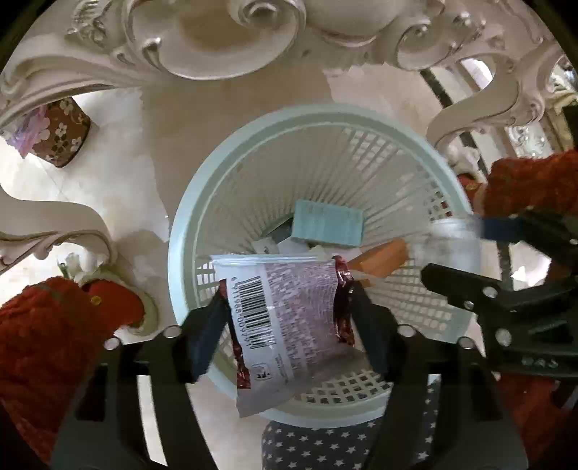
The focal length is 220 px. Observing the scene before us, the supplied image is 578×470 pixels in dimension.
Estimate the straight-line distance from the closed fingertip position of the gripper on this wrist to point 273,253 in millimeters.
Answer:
154

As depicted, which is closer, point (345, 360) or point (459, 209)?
point (345, 360)

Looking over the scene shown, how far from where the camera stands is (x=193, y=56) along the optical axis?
7.0 centimetres

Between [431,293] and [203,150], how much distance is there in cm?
41.8

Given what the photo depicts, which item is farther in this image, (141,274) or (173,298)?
(141,274)

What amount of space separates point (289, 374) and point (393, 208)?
208 mm

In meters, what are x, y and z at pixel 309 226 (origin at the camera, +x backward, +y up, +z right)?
(-0.254, 0.009, 0.024)

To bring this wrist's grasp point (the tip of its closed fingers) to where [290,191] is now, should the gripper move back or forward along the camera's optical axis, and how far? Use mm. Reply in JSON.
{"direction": "forward", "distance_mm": 104}

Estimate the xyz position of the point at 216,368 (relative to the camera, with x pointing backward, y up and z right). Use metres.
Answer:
(-0.114, -0.083, -0.044)

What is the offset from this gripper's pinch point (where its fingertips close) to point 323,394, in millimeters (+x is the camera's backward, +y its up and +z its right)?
(-14, -95, 28)

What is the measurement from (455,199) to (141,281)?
461 millimetres

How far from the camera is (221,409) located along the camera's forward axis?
1.009 feet

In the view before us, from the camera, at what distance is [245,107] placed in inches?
15.51

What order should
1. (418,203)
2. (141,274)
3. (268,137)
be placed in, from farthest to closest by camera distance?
(141,274), (418,203), (268,137)

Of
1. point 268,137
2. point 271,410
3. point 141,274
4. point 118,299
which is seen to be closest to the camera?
point 271,410

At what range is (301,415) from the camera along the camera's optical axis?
4.58 inches

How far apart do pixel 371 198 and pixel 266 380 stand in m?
0.224

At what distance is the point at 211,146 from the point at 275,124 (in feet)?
0.924

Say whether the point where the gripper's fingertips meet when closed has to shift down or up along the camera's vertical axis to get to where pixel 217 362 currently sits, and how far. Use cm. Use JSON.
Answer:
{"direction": "down", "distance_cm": 4.6}

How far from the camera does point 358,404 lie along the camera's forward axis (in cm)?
13.0

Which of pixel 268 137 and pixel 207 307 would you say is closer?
pixel 207 307

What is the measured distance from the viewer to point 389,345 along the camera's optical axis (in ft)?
0.216

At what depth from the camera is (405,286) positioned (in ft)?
0.745

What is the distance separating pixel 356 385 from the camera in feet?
0.499

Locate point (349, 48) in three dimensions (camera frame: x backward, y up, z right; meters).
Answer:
(-0.088, 0.104, 0.034)

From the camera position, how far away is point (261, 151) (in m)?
0.157

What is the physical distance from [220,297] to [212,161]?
86 millimetres
